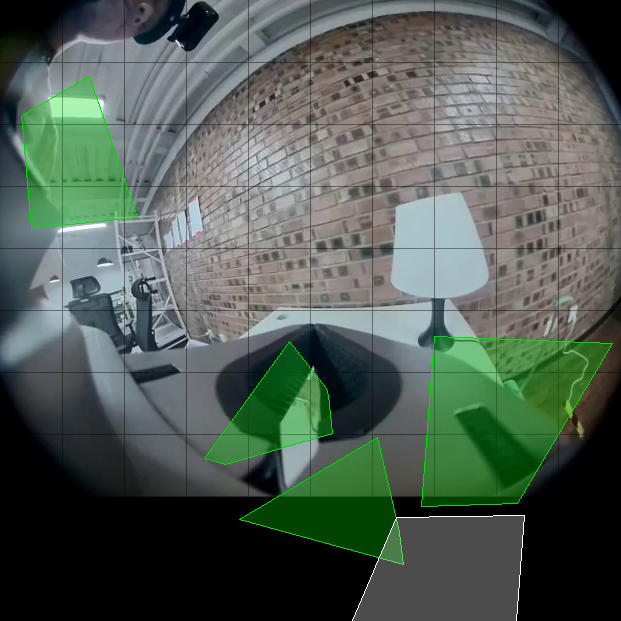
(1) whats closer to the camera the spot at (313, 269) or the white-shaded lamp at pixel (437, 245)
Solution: The white-shaded lamp at pixel (437, 245) is the nearer one.
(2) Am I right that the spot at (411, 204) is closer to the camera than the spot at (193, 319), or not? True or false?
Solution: True
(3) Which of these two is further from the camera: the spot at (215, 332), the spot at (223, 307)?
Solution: That's the spot at (215, 332).
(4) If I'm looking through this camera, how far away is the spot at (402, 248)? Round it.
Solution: Depth: 27 cm.
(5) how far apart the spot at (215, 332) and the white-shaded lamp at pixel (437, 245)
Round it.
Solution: About 172 cm.
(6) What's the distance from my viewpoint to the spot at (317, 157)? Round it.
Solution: It's 58 cm away.
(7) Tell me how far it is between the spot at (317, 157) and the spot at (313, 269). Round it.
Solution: That's roughly 49 cm.
